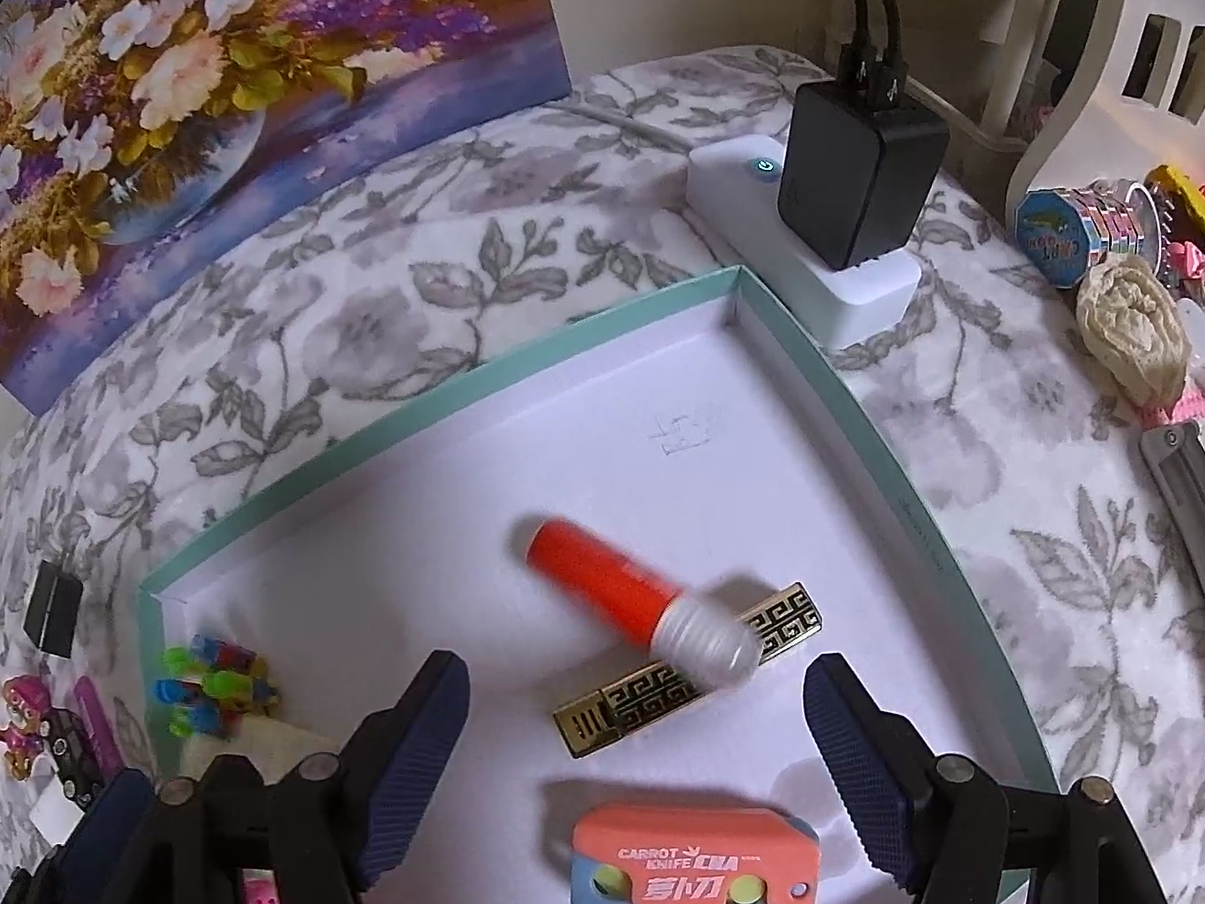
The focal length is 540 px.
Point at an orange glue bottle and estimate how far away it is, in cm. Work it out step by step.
Location: (677, 624)
Opposite edges: (623, 634), (662, 576)
Size in pixels = √((662 - 623)² + (634 - 576)²) = 70 px
True size ≈ 2.0 cm
Distance = focal length · true size / size in pixels = 540 · 2.0 / 70 = 15.4 cm
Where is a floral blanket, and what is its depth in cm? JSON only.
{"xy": [525, 223], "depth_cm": 23.6}
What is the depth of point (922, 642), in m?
0.16
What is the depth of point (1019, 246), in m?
0.21
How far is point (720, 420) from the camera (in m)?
0.19
